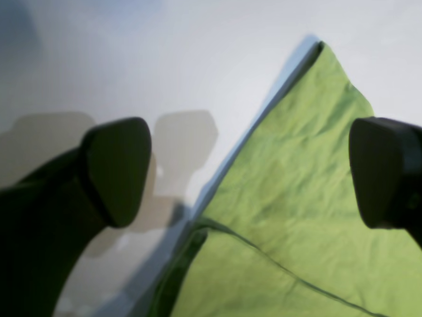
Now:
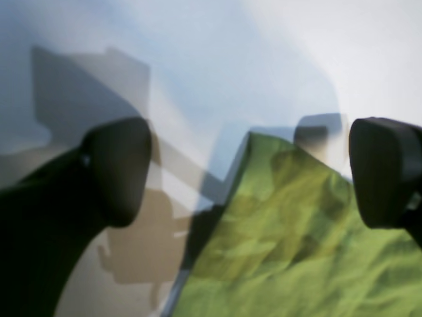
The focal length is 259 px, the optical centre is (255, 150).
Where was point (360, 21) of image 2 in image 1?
[376, 2]
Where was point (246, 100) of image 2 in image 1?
[318, 20]
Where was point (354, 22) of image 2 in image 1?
[373, 2]
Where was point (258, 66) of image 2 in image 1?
[328, 4]
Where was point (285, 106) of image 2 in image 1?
[335, 32]
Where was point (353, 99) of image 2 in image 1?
[366, 41]
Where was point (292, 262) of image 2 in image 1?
[318, 132]
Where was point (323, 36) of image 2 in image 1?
[360, 3]
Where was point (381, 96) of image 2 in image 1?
[377, 45]
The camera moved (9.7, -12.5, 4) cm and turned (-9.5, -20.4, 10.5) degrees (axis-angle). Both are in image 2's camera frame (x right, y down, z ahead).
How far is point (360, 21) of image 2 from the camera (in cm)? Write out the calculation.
Match in image 1: (376, 2)
Lens distortion: small
With the camera's turn undone = (376, 2) rotated by (9.5, 20.4, -10.5) degrees = (499, -160)
Disparity in y = -160 − 21 = -181 px
Pixels from centre = -160 − 150 = -310 px
Depth = (focal length × move down − pixels from centre × move ahead) ÷ disparity = (259 × (-12.5) − (-310) × 4) ÷ (-181) = (-3237.5 − (-1240)) ÷ (-181) = -1997.5 ÷ (-181) = 11.0 cm
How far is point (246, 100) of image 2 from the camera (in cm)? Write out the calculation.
Match in image 1: (318, 20)
Lens distortion: small
With the camera's turn undone = (318, 20) rotated by (9.5, 20.4, -10.5) degrees = (406, -90)
Disparity in y = -90 − 100 = -190 px
Pixels from centre = -90 − 150 = -240 px
Depth = (focal length × move down − pixels from centre × move ahead) ÷ disparity = (259 × (-12.5) − (-240) × 4) ÷ (-190) = (-3237.5 − (-960)) ÷ (-190) = -2277.5 ÷ (-190) = 12.0 cm
